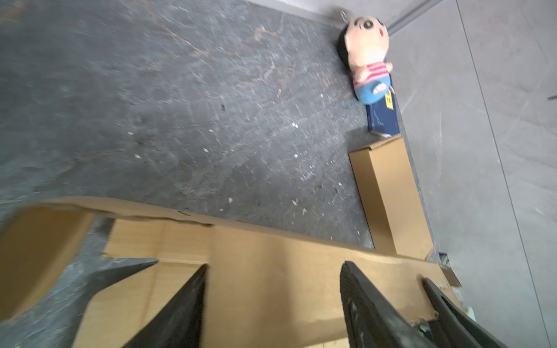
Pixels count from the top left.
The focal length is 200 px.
To center on the cardboard located at (399, 230), the arm must translate right.
The forward distance from the fingertips along the approach axis to the cardboard located at (399, 230) is 9.6 inches.
